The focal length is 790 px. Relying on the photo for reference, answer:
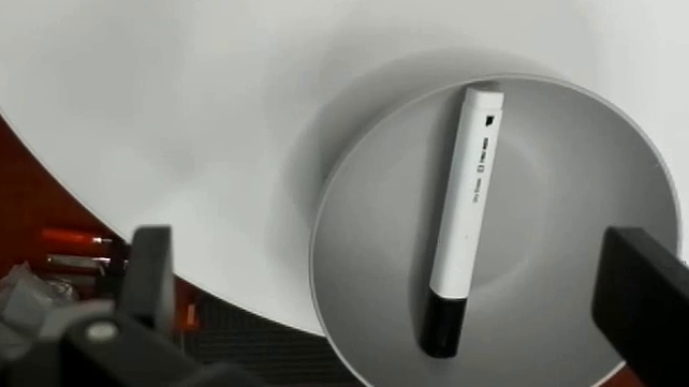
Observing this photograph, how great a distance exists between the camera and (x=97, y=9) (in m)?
0.369

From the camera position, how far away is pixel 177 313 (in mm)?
1280

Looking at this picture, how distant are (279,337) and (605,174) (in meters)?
1.007

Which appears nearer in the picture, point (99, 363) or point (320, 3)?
point (99, 363)

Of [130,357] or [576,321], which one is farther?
[576,321]

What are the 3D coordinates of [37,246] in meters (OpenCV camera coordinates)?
(-0.471, 0.082, 1.161)

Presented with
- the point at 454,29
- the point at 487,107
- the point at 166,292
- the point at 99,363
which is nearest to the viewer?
the point at 99,363

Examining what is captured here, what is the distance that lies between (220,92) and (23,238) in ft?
2.889

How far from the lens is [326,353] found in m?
1.366

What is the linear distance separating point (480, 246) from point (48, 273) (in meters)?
0.915

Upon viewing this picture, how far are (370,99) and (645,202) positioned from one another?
0.448ft

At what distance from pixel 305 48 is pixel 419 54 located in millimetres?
58

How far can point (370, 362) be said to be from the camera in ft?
1.241

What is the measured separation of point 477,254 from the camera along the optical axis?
0.432 m

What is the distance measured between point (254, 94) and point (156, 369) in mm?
303

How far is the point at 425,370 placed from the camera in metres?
0.404

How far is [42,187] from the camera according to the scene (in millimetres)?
1134

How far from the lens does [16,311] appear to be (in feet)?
3.477

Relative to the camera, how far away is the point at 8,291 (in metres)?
1.102

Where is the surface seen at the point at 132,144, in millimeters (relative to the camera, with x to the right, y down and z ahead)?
(-108, -25, 391)

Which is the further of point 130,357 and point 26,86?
point 26,86

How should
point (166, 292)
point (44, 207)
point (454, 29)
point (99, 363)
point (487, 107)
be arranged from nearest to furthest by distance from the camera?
point (99, 363) → point (166, 292) → point (487, 107) → point (454, 29) → point (44, 207)

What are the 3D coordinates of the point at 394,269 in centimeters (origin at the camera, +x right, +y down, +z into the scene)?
(2.5, 4.0, 42.2)
